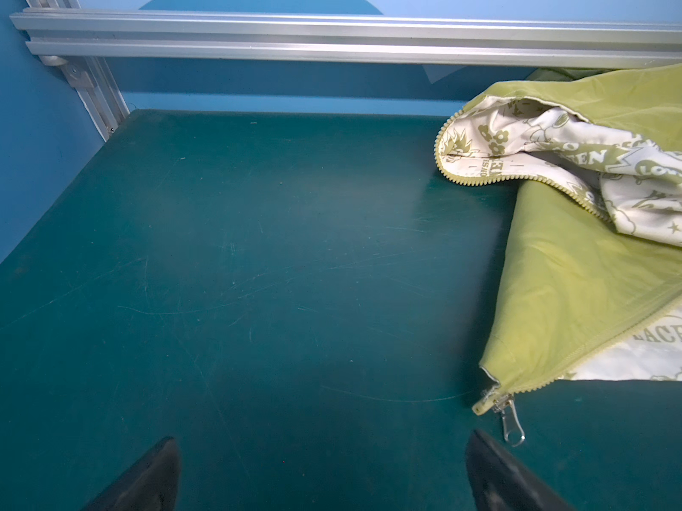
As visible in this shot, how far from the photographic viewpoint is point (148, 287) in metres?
0.195

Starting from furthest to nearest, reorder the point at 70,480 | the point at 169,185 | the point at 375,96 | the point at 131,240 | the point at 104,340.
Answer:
the point at 375,96 > the point at 169,185 > the point at 131,240 > the point at 104,340 > the point at 70,480

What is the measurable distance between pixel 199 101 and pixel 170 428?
1.153 ft

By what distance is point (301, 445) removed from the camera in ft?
0.458

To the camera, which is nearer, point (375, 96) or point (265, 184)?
point (265, 184)

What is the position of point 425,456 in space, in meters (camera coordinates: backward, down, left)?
(-0.141, 0.095, -0.042)

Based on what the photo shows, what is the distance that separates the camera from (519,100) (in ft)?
0.909

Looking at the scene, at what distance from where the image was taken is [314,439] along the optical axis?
142 mm

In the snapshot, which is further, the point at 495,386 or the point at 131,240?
the point at 131,240

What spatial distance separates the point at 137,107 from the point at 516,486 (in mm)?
469

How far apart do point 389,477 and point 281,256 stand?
0.149 metres

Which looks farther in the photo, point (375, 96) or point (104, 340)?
point (375, 96)

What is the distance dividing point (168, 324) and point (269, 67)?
29.3 centimetres

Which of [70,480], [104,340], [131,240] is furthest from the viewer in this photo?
[131,240]

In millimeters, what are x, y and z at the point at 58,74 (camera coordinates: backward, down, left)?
(-297, -180, 300)

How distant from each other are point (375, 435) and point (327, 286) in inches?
3.68

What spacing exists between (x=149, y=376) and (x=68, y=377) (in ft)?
0.158

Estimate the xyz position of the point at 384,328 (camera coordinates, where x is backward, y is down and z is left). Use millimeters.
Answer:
(-186, 45, -27)

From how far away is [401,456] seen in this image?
0.462 feet

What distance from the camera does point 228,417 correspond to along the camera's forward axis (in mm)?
145

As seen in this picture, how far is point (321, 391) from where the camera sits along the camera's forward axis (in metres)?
0.158

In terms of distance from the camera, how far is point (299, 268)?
0.214 metres

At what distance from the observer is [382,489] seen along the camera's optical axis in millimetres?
131
